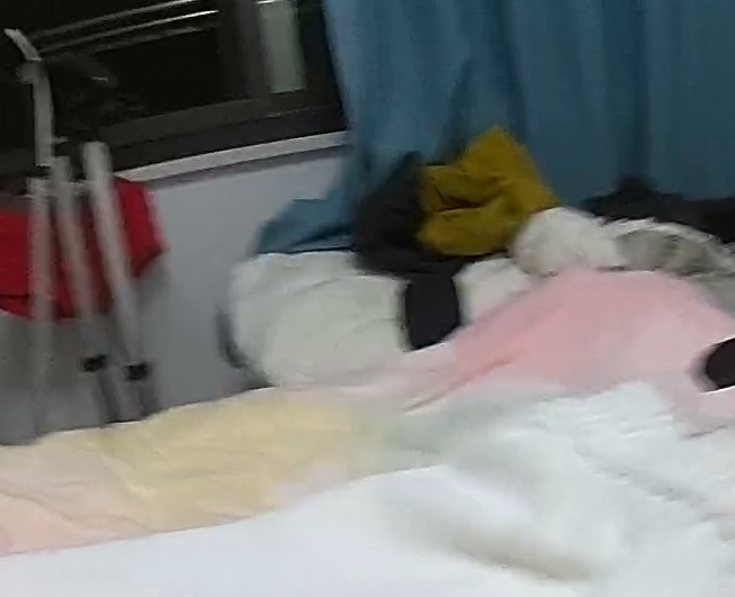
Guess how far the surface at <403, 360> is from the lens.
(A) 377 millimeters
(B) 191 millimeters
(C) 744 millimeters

C

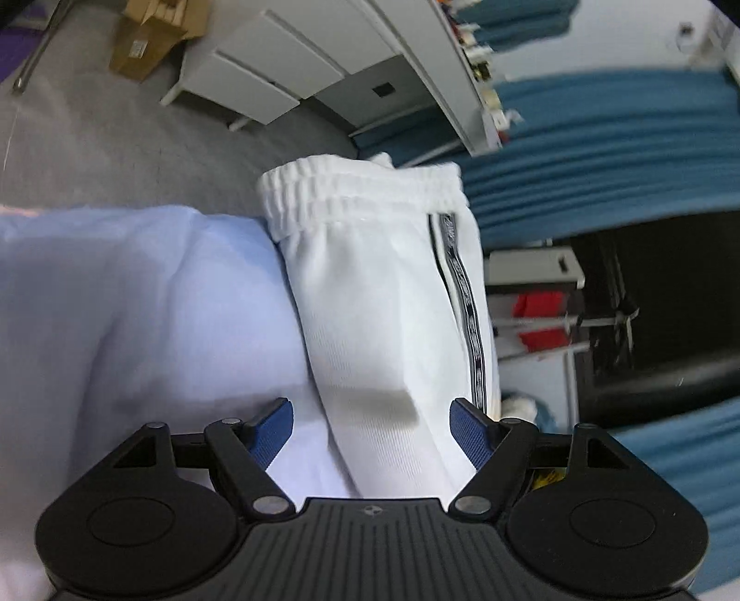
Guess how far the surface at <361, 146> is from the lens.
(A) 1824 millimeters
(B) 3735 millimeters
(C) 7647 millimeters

A

